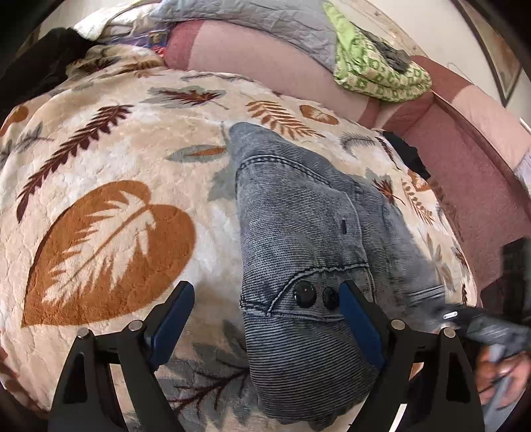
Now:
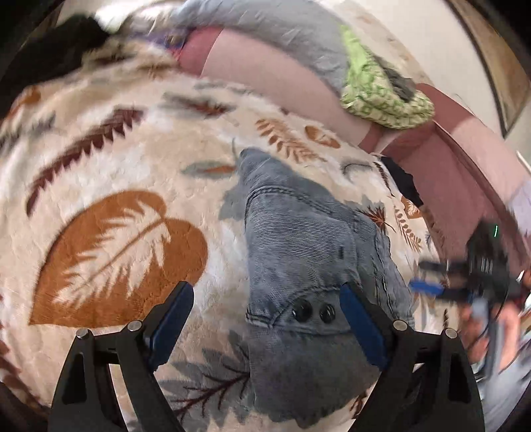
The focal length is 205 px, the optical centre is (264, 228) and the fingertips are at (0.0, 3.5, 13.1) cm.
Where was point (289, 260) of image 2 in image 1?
[286, 235]
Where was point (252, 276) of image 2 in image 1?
[244, 256]
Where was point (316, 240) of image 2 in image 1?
[314, 212]
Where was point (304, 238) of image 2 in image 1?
[301, 210]
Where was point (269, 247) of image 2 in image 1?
[262, 221]
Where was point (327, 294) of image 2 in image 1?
[329, 275]
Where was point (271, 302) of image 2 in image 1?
[267, 285]
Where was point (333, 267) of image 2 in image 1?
[334, 243]
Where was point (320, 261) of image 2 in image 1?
[320, 237]
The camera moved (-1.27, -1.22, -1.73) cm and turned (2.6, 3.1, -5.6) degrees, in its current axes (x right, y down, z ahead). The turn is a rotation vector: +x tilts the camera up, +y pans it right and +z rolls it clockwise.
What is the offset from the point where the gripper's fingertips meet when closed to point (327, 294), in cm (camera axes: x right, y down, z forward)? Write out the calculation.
Match in image 1: (329, 275)
Lens distortion: too large to triangulate
Estimated depth ≈ 12.3 cm
Right of the camera ≈ 4.1 cm
Down from the camera ≈ 4.3 cm
Offset = (right, down, depth) − fingertips = (4.1, 4.3, 12.3) − (0.0, 3.5, 13.1) = (4.1, 0.8, -0.8) cm
Is that point where the fingertips would close? maybe
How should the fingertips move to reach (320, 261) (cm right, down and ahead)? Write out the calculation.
Match in image 1: (320, 237)
Lens distortion: small
Corrected for the turn = (320, 237) rotated by (-2.6, -3.1, 5.6) degrees = (307, 251)
Shift in x = 307 − 320 = -13 px
Pixels from centre = 307 − 264 = 43 px
Depth = (focal length × move right − pixels from centre × move ahead) ÷ shift = (205 × (-1.27) − 43 × (-1.73)) ÷ (-13) = (-260.35 − (-74.39)) ÷ (-13) = -185.96 ÷ (-13) = 14.3 cm
Right of the camera ≈ 4.1 cm
Down from the camera ≈ 2.4 cm
Offset = (right, down, depth) − fingertips = (4.1, 2.4, 14.3) − (0.0, 3.5, 13.1) = (4.1, -1.1, 1.2) cm
Is that point where the fingertips would close? maybe
